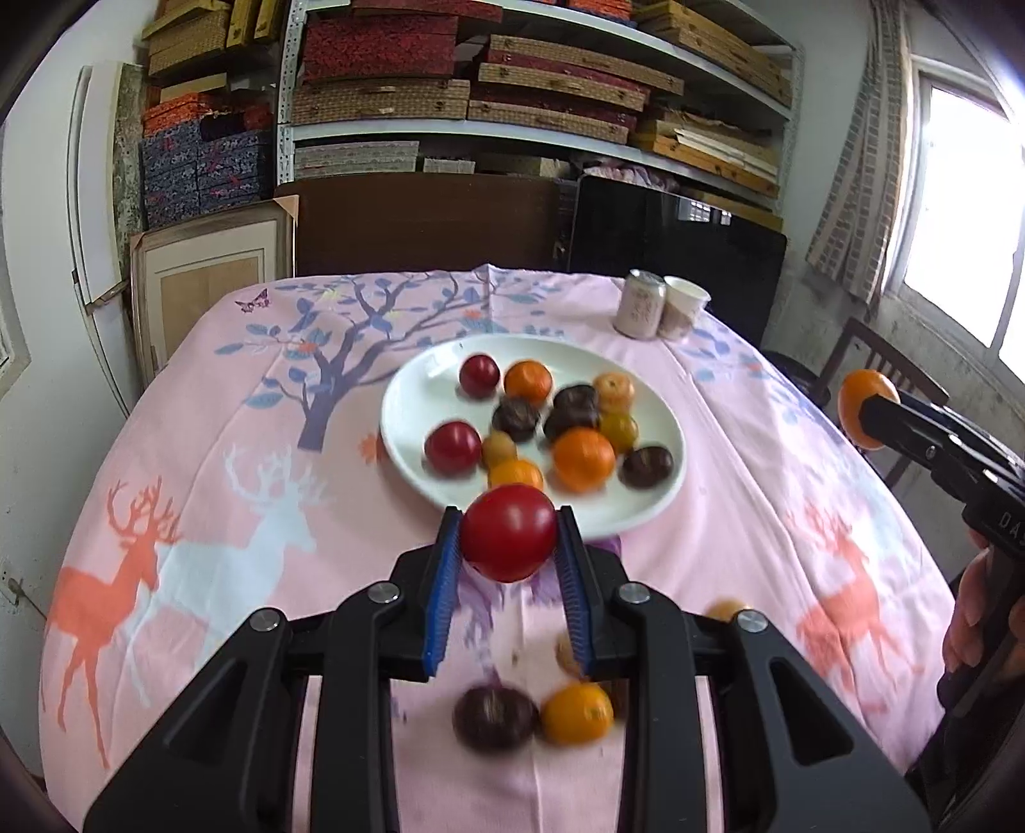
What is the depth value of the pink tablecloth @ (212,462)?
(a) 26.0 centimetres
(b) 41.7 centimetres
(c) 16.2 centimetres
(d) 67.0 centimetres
a
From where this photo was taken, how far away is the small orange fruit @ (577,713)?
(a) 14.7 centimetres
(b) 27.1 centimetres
a
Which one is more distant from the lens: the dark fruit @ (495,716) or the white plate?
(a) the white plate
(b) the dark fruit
a
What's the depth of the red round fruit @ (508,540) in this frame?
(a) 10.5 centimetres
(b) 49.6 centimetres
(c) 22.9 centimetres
a
